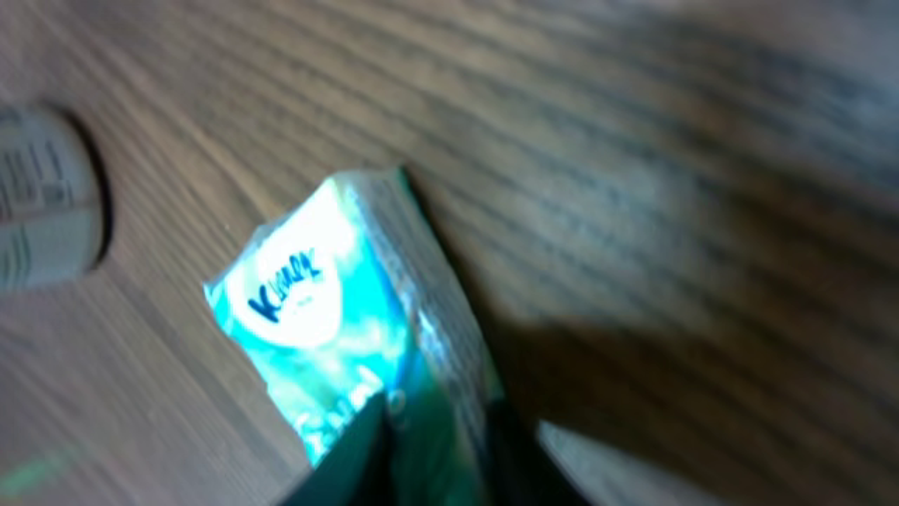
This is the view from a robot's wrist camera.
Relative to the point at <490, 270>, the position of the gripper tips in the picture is lower.
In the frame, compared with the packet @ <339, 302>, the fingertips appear lower.
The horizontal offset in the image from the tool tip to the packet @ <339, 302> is 0.8 inches left.
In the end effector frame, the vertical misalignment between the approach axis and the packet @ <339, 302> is 1.0 inches up.
